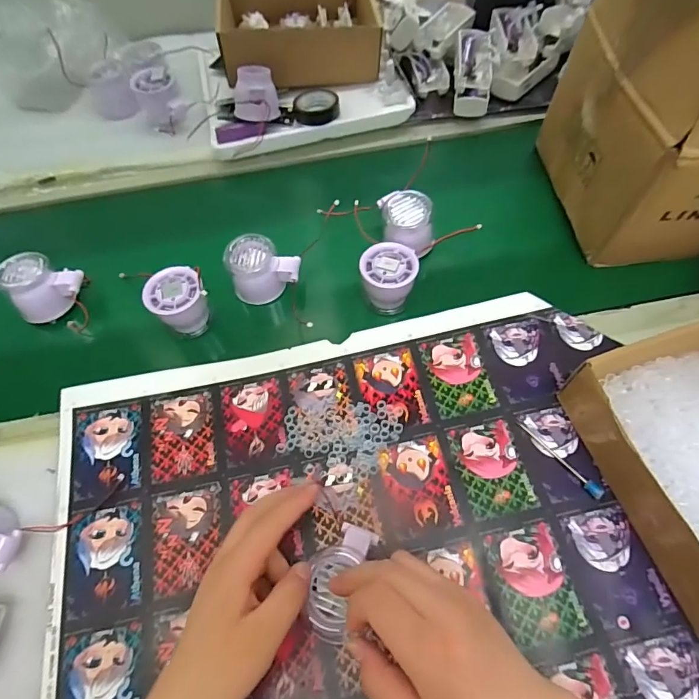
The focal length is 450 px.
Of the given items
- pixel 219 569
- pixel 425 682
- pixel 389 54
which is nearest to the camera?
pixel 425 682

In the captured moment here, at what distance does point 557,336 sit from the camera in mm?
444

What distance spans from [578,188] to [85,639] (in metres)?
0.620

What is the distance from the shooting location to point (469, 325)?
45.2 centimetres

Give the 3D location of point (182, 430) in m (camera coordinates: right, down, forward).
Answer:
(-0.157, 0.077, 0.424)

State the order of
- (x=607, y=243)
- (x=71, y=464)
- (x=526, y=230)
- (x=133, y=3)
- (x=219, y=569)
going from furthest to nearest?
(x=133, y=3) > (x=526, y=230) > (x=607, y=243) > (x=71, y=464) > (x=219, y=569)

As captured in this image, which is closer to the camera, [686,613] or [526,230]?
[686,613]

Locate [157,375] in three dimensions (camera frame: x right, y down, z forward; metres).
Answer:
(-0.192, 0.026, 0.452)

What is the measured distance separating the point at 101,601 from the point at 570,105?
0.656 metres

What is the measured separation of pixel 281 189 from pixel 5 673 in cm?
65.9

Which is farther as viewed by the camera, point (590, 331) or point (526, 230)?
point (526, 230)

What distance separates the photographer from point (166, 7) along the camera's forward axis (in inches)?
32.21

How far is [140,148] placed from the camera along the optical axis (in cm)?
68.9

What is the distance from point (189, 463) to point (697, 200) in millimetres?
518

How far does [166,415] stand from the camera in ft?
1.410

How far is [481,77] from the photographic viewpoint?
0.593m

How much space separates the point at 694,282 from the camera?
0.497 meters

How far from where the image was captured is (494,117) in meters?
0.622

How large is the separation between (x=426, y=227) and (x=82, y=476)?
0.421 metres

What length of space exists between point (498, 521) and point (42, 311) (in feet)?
1.655

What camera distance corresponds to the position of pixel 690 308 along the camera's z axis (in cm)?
46.4

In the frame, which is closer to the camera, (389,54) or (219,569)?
(219,569)

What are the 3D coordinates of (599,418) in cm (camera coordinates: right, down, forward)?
(20.0, 5.6, 36.0)
